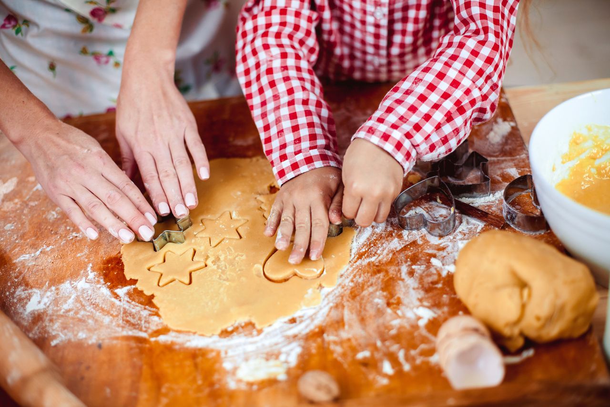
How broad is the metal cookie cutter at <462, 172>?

0.069 meters wide.

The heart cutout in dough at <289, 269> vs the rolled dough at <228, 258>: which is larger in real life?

In real life, the rolled dough.

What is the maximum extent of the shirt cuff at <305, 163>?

About 0.074 meters.

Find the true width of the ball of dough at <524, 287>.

That'd be about 0.123 meters.

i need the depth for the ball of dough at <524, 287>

The ball of dough at <524, 287> sits about 0.535 meters away.

